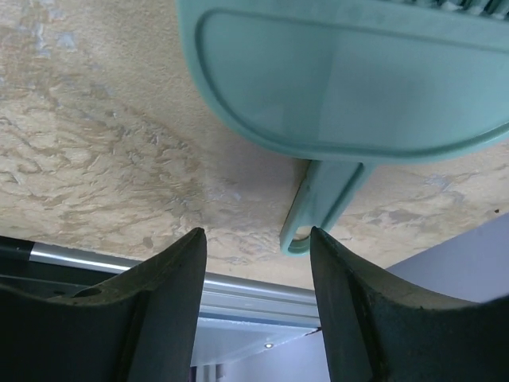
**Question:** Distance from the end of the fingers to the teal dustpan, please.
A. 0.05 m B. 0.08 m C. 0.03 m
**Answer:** B.

